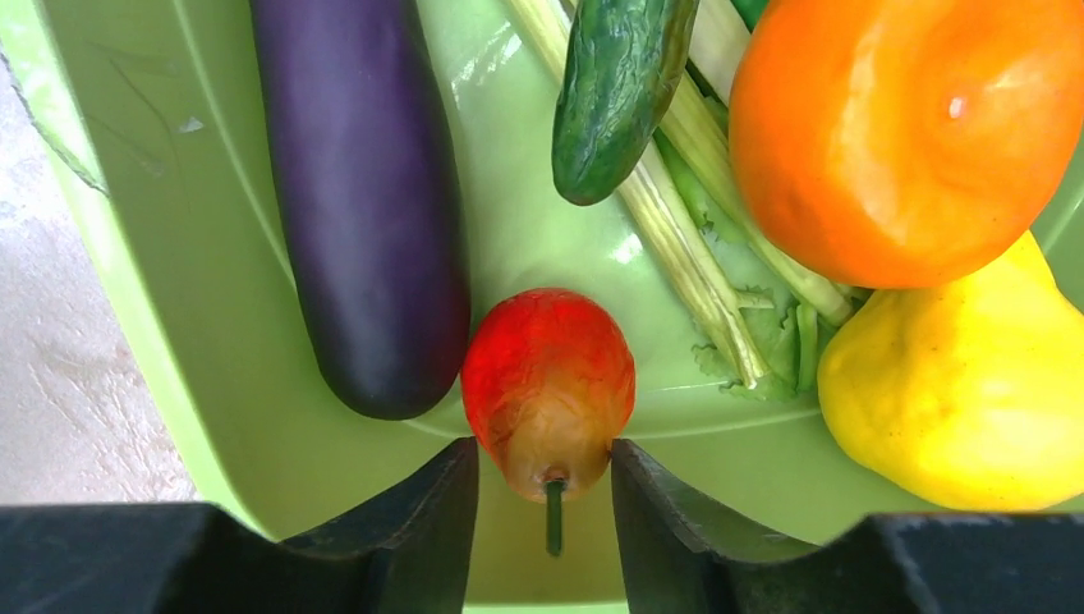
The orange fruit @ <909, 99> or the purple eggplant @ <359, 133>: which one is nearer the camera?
The orange fruit is nearer.
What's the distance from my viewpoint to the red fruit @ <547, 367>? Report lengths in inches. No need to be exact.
That's 6 inches.
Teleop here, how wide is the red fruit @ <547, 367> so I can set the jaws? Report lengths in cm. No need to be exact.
I'd estimate 5 centimeters.
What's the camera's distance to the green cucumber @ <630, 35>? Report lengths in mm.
That's 115 millimeters.
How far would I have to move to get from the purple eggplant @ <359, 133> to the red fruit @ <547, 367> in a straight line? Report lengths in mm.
approx 78 millimeters
